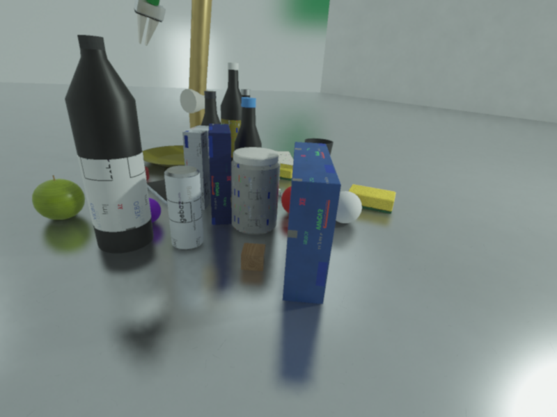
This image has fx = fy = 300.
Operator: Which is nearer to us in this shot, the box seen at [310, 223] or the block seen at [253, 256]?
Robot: box
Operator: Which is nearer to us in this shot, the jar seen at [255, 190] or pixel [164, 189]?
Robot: jar seen at [255, 190]
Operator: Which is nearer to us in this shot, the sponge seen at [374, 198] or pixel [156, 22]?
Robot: sponge seen at [374, 198]
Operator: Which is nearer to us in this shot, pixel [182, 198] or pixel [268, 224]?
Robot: pixel [182, 198]
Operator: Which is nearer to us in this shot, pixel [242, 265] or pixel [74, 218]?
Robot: pixel [242, 265]
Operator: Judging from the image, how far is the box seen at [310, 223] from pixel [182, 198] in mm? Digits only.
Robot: 217
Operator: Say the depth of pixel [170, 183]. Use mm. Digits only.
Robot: 451
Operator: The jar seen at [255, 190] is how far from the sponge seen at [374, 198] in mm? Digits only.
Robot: 311
